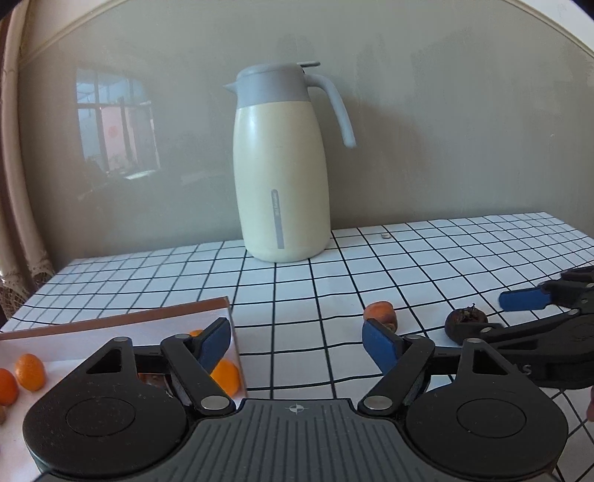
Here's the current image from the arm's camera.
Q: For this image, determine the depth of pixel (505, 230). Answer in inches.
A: Around 16.3 inches.
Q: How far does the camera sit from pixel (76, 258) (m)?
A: Maybe 0.503 meters.
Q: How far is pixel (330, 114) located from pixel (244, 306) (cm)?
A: It comes to 34.0 centimeters.
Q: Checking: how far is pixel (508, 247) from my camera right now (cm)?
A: Close to 35.8 centimeters.
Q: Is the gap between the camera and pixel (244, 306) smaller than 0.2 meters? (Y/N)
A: N
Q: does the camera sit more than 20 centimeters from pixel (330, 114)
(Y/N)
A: Y
